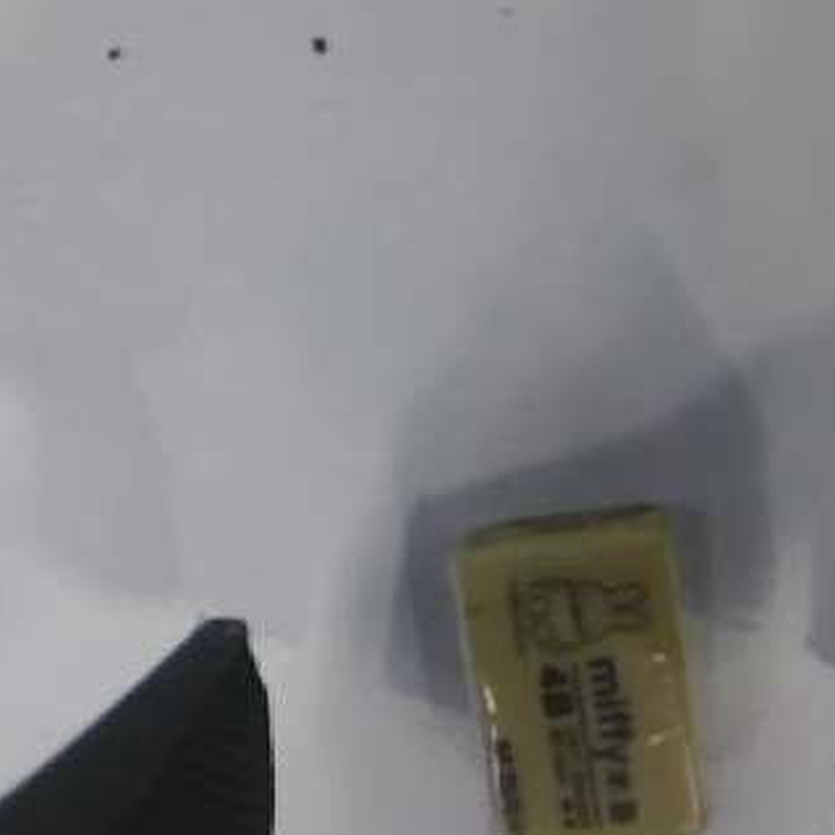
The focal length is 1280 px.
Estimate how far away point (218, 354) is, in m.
0.133
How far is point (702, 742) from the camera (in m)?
0.138
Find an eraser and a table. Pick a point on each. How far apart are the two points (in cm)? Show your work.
Eraser: pixel (585, 676), depth ≈ 12.4 cm
Table: pixel (561, 119), depth ≈ 12.7 cm
Difference across the image ≈ 5.4 cm
Depth difference = 12.7 − 12.4 = 0.3 cm
Total distance = √(difference across the image² + depth difference²) = √(5.4² + 0.3²) = 5.4 cm
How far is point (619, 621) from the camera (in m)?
0.123
